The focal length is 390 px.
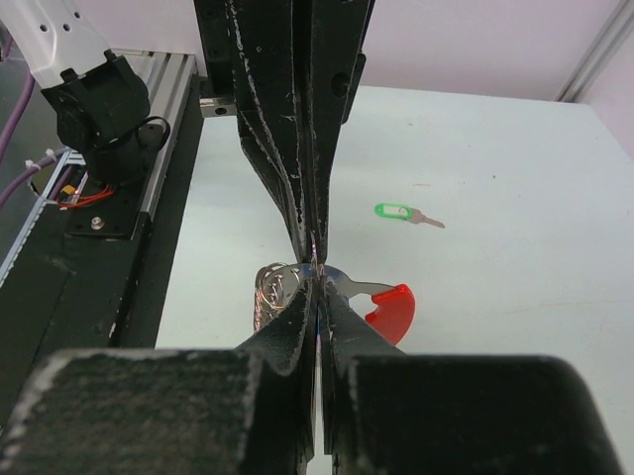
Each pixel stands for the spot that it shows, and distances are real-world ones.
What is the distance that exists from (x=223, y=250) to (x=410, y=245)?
225 mm

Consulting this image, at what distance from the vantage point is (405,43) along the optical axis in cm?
68.1

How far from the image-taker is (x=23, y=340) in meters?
0.354

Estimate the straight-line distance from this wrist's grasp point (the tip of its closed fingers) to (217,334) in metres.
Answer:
0.266

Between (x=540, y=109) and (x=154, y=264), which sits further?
(x=540, y=109)

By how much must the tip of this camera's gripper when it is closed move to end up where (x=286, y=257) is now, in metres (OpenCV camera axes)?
(-0.039, 0.004, 0.297)

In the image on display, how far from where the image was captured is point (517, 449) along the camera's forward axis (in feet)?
0.097

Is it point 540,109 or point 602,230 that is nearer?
point 602,230

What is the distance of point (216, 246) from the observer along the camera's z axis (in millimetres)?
447

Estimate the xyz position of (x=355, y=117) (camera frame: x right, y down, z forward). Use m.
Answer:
(0.054, -0.198, 0.625)

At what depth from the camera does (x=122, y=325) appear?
1.260 feet

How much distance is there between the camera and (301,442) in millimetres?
68

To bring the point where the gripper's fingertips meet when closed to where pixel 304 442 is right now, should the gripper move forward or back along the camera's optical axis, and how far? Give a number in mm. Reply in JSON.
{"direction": "back", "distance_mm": 79}

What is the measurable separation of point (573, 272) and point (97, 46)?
592 mm

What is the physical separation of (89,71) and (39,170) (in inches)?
7.45

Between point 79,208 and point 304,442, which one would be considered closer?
point 304,442

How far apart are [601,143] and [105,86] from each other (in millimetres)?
749

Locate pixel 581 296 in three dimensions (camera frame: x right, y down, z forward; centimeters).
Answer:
(31.1, 6.8, 45.9)

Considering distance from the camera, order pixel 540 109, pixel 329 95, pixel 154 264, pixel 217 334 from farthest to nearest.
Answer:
pixel 540 109 > pixel 154 264 > pixel 217 334 > pixel 329 95

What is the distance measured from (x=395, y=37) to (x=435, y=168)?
0.886 ft

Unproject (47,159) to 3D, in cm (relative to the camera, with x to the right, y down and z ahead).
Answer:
(-35.3, -10.3, 49.2)

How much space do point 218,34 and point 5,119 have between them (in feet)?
1.843

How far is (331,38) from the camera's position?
0.135m

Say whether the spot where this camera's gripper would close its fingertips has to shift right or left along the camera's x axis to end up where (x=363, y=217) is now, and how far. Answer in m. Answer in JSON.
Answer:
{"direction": "right", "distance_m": 0.055}

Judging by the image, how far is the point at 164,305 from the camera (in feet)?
1.303

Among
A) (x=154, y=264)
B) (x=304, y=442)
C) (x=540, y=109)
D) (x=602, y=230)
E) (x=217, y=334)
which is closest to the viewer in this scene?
(x=304, y=442)

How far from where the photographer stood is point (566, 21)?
0.663 meters
